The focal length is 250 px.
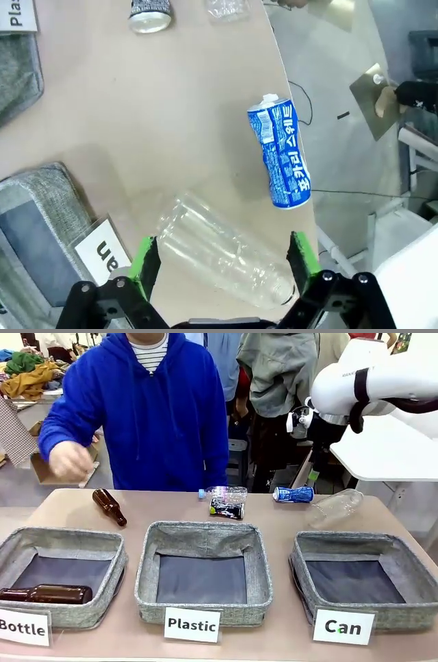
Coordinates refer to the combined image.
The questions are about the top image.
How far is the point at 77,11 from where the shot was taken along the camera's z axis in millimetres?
241

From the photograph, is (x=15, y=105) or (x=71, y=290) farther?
(x=15, y=105)

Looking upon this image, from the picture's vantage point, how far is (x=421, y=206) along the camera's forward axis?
146.3 cm

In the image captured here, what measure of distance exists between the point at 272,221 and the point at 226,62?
22.2 cm

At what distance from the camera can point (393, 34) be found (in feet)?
3.627

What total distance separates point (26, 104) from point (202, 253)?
33.1 centimetres

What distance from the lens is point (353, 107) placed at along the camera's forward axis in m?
1.206

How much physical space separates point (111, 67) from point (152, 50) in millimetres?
56

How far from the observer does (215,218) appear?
1.083ft

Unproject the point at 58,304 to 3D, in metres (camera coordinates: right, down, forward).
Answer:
(-0.297, 0.249, 0.339)

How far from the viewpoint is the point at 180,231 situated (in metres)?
0.330

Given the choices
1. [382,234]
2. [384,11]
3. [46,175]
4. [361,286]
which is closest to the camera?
[361,286]

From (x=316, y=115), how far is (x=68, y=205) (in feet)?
3.964

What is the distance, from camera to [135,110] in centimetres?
28.4

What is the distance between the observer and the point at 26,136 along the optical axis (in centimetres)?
27.2

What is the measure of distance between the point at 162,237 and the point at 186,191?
0.076 metres

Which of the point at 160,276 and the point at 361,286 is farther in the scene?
the point at 160,276

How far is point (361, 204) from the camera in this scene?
1.369 metres

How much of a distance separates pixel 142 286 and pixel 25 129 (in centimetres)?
31.3

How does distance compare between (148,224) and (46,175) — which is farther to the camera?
(148,224)

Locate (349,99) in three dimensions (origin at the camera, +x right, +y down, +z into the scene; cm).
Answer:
(71.6, -38.8, 119.1)

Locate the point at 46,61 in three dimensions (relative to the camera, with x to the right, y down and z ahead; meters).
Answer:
(-0.233, -0.146, 0.252)

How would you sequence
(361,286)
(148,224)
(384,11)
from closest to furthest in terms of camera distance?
(361,286), (148,224), (384,11)
